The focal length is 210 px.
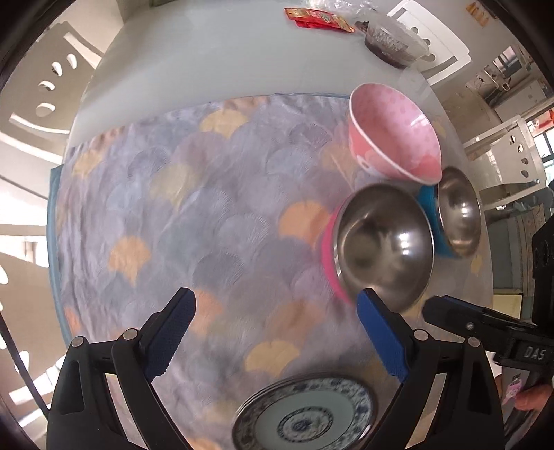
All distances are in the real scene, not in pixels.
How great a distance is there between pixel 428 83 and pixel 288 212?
57.0 centimetres

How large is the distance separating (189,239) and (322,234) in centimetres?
15.0

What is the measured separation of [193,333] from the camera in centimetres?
20.9

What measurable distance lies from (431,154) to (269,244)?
0.264 meters

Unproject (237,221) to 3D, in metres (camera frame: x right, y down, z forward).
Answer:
(-0.041, -0.011, 0.232)

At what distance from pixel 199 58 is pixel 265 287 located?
0.378 metres

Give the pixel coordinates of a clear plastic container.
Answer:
(394,38)

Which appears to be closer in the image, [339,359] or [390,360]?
[390,360]

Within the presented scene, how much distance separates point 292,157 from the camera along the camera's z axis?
0.818 ft

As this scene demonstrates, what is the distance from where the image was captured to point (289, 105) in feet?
0.873

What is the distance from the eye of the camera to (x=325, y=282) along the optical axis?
9.33 inches

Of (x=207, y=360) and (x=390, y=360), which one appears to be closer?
(x=390, y=360)

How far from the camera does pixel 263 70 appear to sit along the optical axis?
27.3 cm

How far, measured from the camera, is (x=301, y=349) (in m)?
0.223

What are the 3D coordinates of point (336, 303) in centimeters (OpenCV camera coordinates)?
(7.3, 8.6, 23.6)

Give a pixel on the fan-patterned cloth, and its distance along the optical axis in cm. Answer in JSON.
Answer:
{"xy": [194, 214], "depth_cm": 22.6}

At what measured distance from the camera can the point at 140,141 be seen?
226 mm

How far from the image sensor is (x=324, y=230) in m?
0.244

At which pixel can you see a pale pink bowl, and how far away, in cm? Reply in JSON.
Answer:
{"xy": [394, 138], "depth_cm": 27.7}
